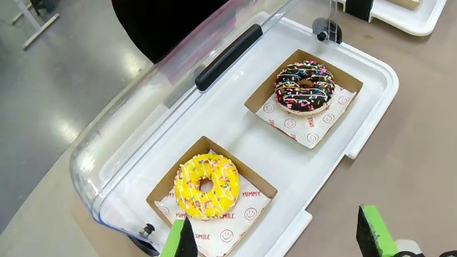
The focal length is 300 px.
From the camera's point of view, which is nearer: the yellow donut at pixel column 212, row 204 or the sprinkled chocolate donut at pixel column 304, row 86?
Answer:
The yellow donut.
